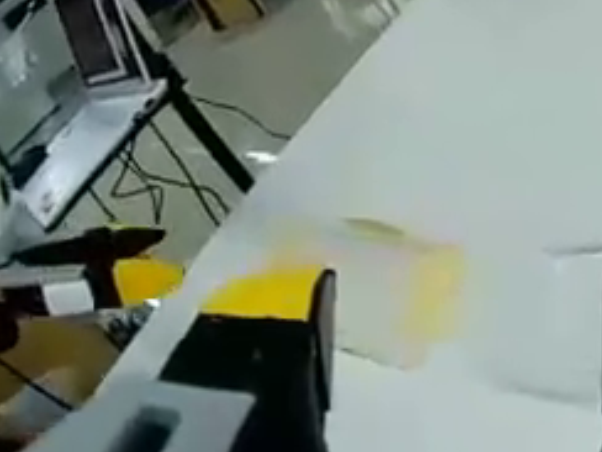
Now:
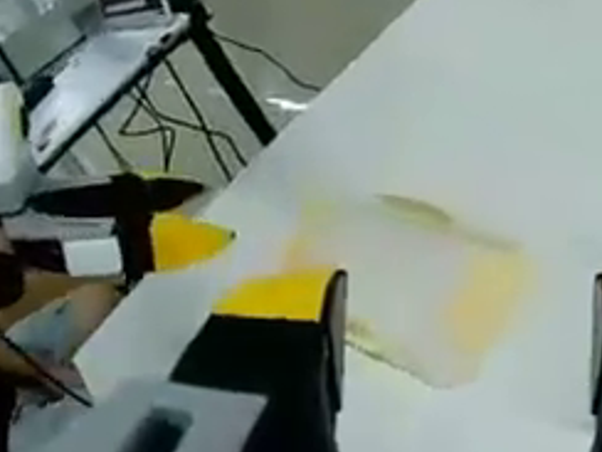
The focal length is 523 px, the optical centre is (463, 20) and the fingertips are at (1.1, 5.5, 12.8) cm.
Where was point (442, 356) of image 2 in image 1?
[400, 342]
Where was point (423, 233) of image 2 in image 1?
[378, 247]
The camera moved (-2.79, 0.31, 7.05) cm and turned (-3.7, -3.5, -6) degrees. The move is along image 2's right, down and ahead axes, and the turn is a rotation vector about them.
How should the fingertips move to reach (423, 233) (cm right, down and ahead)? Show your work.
In image 1: (378, 247)
Lens distortion: too large to triangulate
Depth by eye ≈ 32.3 cm
Right of the camera ≈ -2.7 cm
Down from the camera ≈ 14.0 cm
Offset = (right, down, depth) - fingertips = (-2.7, 14.0, 32.3) - (1.1, 5.5, 12.8) = (-3.8, 8.5, 19.5) cm
Between the fingers? no
